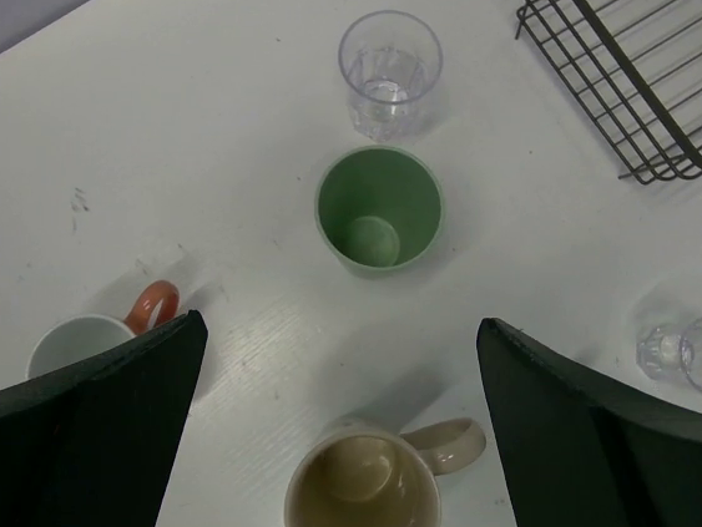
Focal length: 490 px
closer one? the surface at (x=183, y=401) / the tumbler at (x=378, y=212)
Answer in JSON.
Answer:
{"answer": "surface at (x=183, y=401)"}
how far the cream mug at (x=364, y=502) from the tumbler at (x=378, y=212)
(Unit: millimetres) Answer in JSON.
Answer:
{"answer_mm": 249}
Checking: how far is the cream mug at (x=364, y=502) from my camera right now in millimetres? Answer in JSON.
Answer:
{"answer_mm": 402}
What is the Euclidean distance between the surface at (x=33, y=393) and the surface at (x=220, y=238) in millimetres? Answer in JSON.
Answer:
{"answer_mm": 372}
Estimate how far from the lens the surface at (x=318, y=267) is. (Unit: millimetres) Answer in JSON.
Answer:
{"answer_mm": 447}
